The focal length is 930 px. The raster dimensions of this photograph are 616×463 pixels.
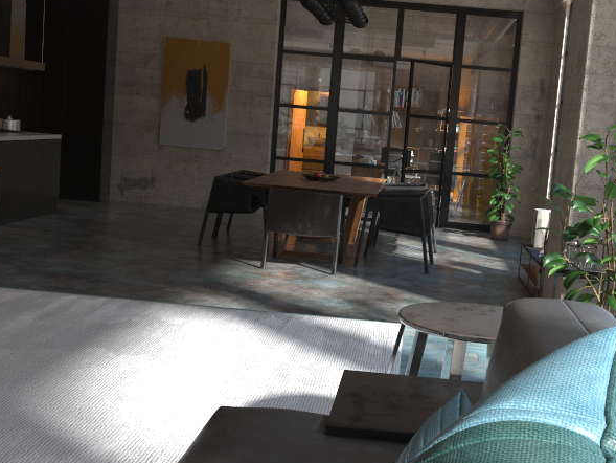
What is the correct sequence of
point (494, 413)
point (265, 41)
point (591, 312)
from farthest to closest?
1. point (265, 41)
2. point (591, 312)
3. point (494, 413)

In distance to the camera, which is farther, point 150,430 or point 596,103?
point 596,103

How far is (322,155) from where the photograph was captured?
43.9 ft

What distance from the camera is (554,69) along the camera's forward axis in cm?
1217

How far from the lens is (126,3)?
13.2 metres

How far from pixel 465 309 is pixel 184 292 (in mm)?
4897

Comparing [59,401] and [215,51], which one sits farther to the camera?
[215,51]

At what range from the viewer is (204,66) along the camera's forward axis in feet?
43.2

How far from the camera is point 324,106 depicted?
1330 cm

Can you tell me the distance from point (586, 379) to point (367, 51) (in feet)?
41.8

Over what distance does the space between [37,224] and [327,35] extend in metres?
5.01

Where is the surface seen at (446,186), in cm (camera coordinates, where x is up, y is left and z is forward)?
(64, -198, 1318)

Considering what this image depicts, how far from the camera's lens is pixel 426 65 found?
12.7 m

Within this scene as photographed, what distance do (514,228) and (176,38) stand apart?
5.44 m

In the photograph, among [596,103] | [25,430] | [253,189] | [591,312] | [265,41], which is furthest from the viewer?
[265,41]

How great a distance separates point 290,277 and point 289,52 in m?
5.75

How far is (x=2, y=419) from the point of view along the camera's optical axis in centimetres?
288

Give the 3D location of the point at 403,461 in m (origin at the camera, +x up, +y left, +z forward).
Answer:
(-0.30, -0.12, 1.19)

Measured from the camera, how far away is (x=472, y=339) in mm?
2282

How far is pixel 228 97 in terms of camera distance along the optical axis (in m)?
13.2

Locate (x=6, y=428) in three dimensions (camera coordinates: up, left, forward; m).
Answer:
(-0.58, 0.88, 2.79)

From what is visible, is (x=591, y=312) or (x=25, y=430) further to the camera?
(x=25, y=430)

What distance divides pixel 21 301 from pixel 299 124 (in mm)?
9136
